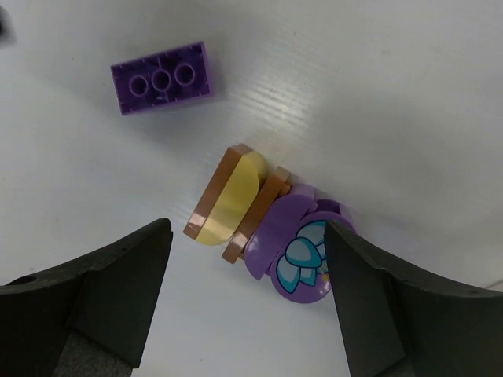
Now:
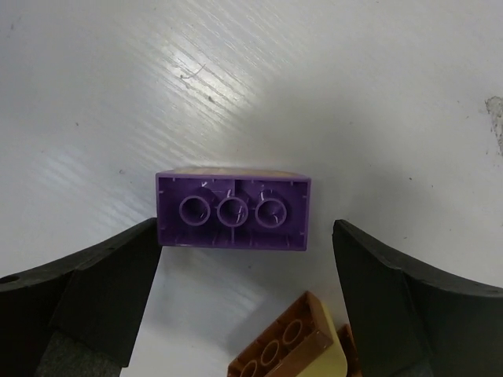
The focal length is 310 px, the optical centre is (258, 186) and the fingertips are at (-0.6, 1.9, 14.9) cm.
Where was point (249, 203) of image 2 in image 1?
[171, 72]
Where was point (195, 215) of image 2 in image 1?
[140, 90]
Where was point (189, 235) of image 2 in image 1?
[138, 104]
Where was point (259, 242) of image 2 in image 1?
[182, 96]
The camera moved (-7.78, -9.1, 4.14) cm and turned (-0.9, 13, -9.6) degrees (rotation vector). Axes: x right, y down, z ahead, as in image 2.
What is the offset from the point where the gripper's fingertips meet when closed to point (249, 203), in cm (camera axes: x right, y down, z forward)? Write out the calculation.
In image 1: (171, 72)
Lens distortion: small
Without the rotation = (171, 72) rotated by (0.9, -13, 9.6) degrees = (112, 36)
Parallax in y = 36 - 203 = -167 px
Pixels from centre = 36 - 186 = -150 px
Depth = (focal length × move down - pixels from centre × move ahead) / parallax = (310 × (-9.1) - (-150) × 4.14) / (-167) = (-2821 - (-621)) / (-167) = -2200 / (-167) = 13.2 cm
Right of the camera = (x - centre x) × depth / focal length = (249 - 258) × 13.2 / 310 = -0.4 cm
Down from the camera = (y - centre y) × depth / focal length = (203 - 186) × 13.2 / 310 = 0.7 cm
Offset = (right, down, depth) - fingertips = (-0.4, 0.7, 13.2) - (-0.6, 1.9, 14.9) = (0.2, -1.2, -1.7) cm
Would the fingertips close on that exact spot? no
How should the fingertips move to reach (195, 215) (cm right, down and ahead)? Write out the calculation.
In image 1: (140, 90)
Lens distortion: small
Without the rotation = (140, 90) rotated by (0.9, -13, 9.6) degrees = (71, 46)
Parallax in y = 46 - 215 = -169 px
Pixels from centre = 46 - 186 = -140 px
Depth = (focal length × move down - pixels from centre × move ahead) / parallax = (310 × (-9.1) - (-140) × 4.14) / (-169) = (-2821 - (-579.6)) / (-169) = -2241.4 / (-169) = 13.3 cm
Right of the camera = (x - centre x) × depth / focal length = (195 - 258) × 13.3 / 310 = -2.7 cm
Down from the camera = (y - centre y) × depth / focal length = (215 - 186) × 13.3 / 310 = 1.2 cm
Offset = (right, down, depth) - fingertips = (-2.7, 1.2, 13.3) - (-0.6, 1.9, 14.9) = (-2.1, -0.7, -1.6) cm
Would the fingertips close on that exact spot? maybe
